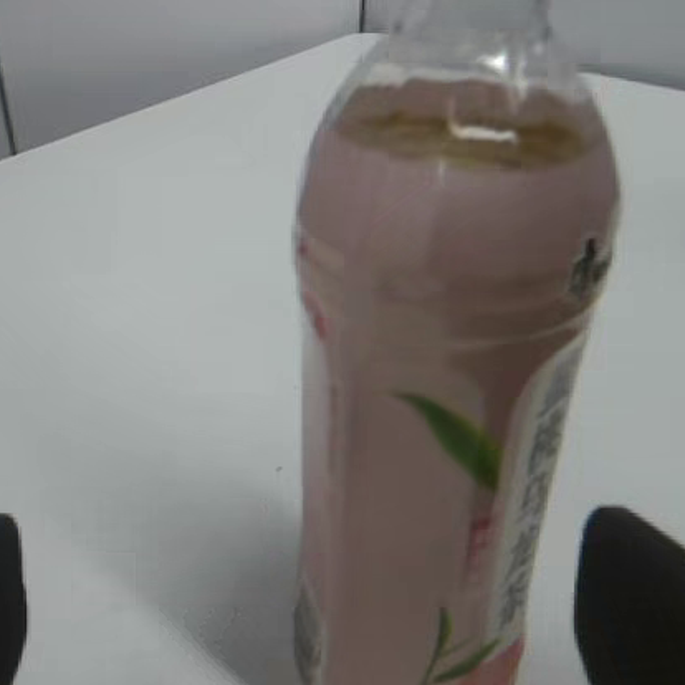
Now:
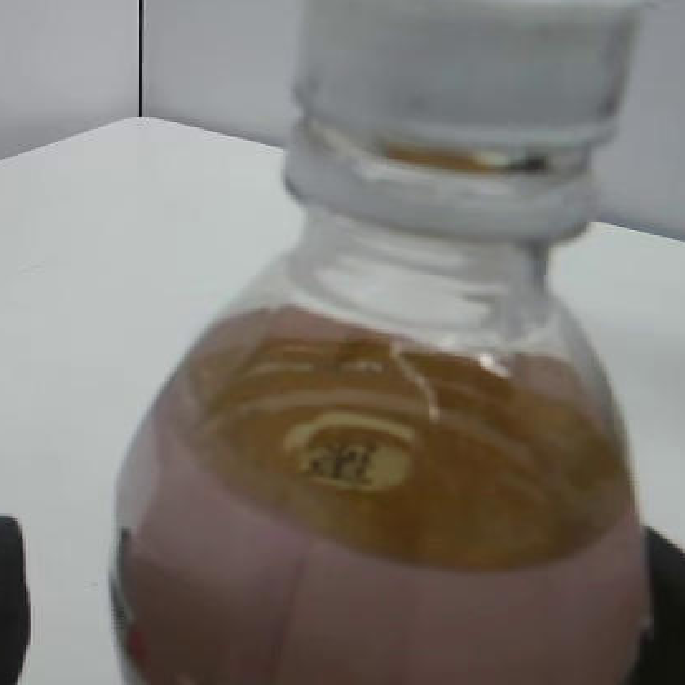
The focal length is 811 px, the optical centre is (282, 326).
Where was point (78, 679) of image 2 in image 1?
[274, 428]
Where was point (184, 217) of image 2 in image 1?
hidden
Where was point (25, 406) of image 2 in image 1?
[247, 259]
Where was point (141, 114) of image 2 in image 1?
[361, 31]
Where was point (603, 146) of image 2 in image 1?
out of view
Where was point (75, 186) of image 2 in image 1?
[297, 97]
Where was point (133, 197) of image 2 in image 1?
hidden
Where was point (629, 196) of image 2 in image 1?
out of view
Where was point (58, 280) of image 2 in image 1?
[278, 170]
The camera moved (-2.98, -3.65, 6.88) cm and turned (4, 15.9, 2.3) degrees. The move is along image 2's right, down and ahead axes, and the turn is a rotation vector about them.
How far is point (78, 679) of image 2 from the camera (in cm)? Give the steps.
Same point in image 1: (274, 428)
Lens distortion: small
With the camera's turn undone = (274, 428) rotated by (-4, -15.9, -2.3) degrees = (46, 497)
Parallax in y = 497 - 679 = -182 px
Pixels from centre = 497 - 326 = 171 px
Depth = (focal length · move down - pixels from centre · move ahead) / parallax = (811 · (-3.65) - 171 · 6.88) / (-182) = (-2960.15 - 1176.48) / (-182) = -4136.63 / (-182) = 22.7 cm
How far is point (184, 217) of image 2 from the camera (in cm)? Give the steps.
Same point in image 1: hidden, so can't triangulate
Depth by eye ≈ 53.7 cm
